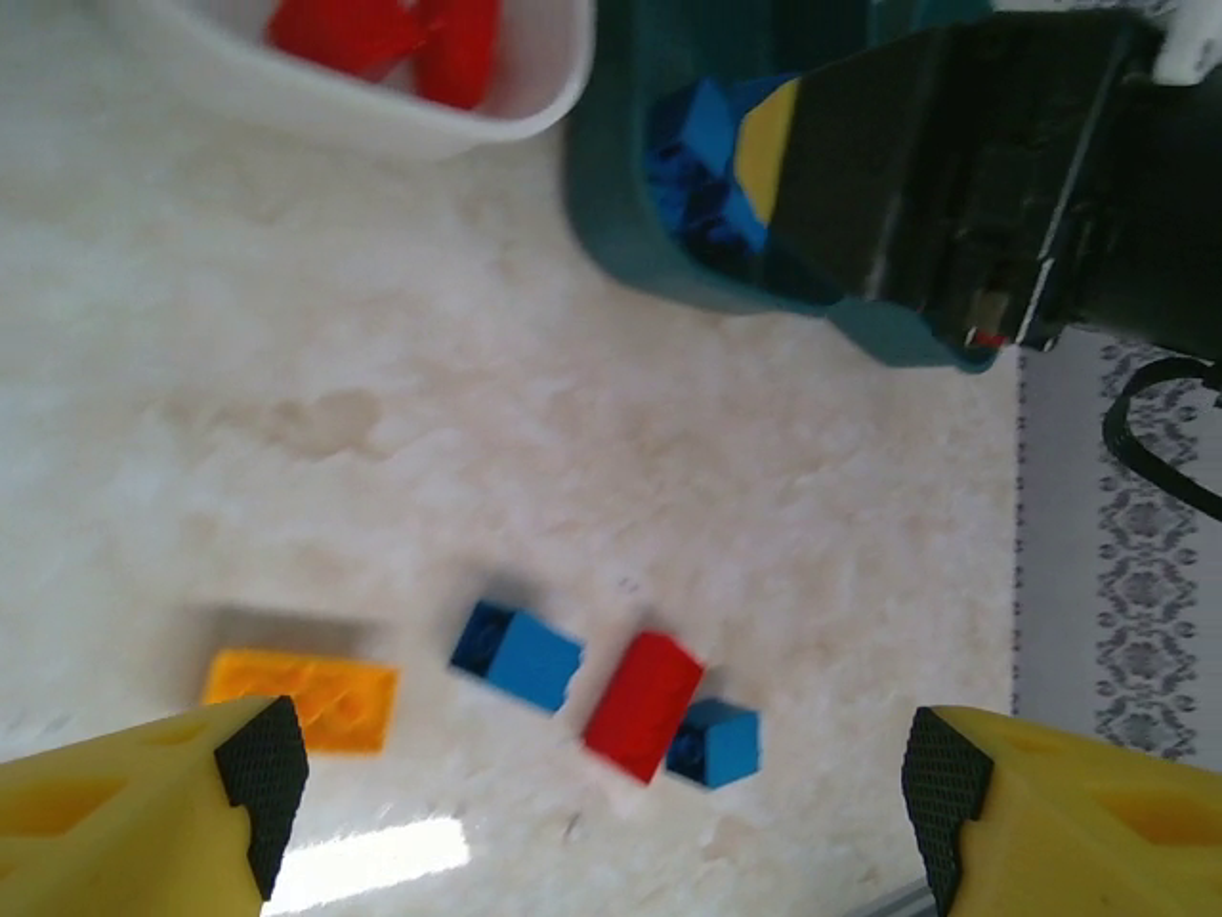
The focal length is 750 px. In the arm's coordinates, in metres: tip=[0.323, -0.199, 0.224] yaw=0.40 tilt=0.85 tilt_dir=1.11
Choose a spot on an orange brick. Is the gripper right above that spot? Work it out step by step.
Orange brick: at (340, 696)
Spot straight below the gripper: (202, 591)
Offset right in the image ≈ 0.041 m
Offset up in the image ≈ -0.037 m
Image right, in the arm's axes = (cos(yaw), sin(yaw)) = (cos(0.40), sin(0.40)) = (0.921, 0.389)
Image up, in the arm's axes = (-sin(yaw), cos(yaw)) = (-0.389, 0.921)
Move = offset right × image right + offset up × image up = 0.041 × (0.921, 0.389) + (-0.037) × (-0.389, 0.921) = (0.052, -0.018) m
Goal = tip + move = (0.323, -0.199) + (0.052, -0.018) = (0.375, -0.217) m
Length of the move = √(0.052² + (-0.018)²) = 0.055 m
Lined up (within 0.02 m)? 0.055 ≥ 0.02, so no
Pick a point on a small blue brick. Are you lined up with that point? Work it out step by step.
Small blue brick: at (506, 648)
Spot straight below the gripper: (202, 591)
Offset right in the image ≈ 0.101 m
Offset up in the image ≈ -0.025 m
Image right, in the arm's axes = (cos(yaw), sin(yaw)) = (cos(0.40), sin(0.40)) = (0.921, 0.389)
Image up, in the arm's axes = (-sin(yaw), cos(yaw)) = (-0.389, 0.921)
Move = offset right × image right + offset up × image up = 0.101 × (0.921, 0.389) + (-0.025) × (-0.389, 0.921) = (0.103, 0.016) m
Goal = tip + move = (0.323, -0.199) + (0.103, 0.016) = (0.426, -0.183) m
Length of the move = √(0.103² + 0.016²) = 0.104 m
Lined up (within 0.02 m)? 0.104 ≥ 0.02, so no
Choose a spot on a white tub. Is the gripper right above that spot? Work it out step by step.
White tub: at (205, 46)
Spot straight below the gripper: (202, 591)
Offset right in the image ≈ -0.019 m
Offset up in the image ≈ 0.153 m
Image right, in the arm's axes = (cos(yaw), sin(yaw)) = (cos(0.40), sin(0.40)) = (0.921, 0.389)
Image up, in the arm's axes = (-sin(yaw), cos(yaw)) = (-0.389, 0.921)
Move = offset right × image right + offset up × image up = -0.019 × (0.921, 0.389) + 0.153 × (-0.389, 0.921) = (-0.077, 0.134) m
Goal = tip + move = (0.323, -0.199) + (-0.077, 0.134) = (0.246, -0.065) m
Length of the move = √((-0.077)² + 0.134²) = 0.155 m
Lined up (within 0.02 m)? 0.155 ≥ 0.02, so no
